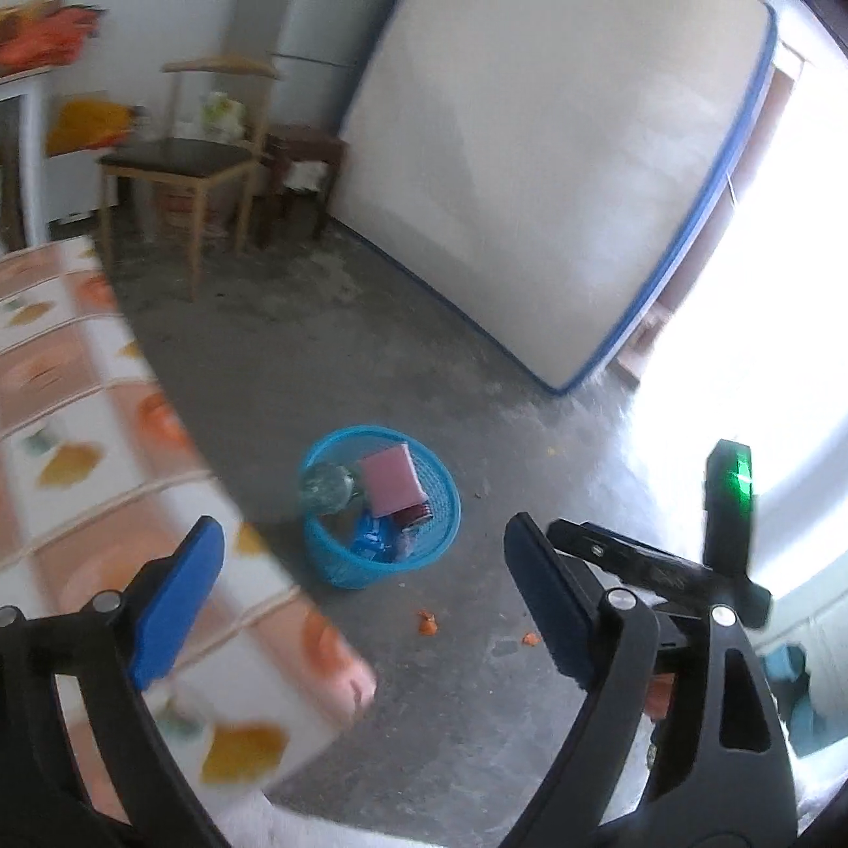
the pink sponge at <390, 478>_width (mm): 84
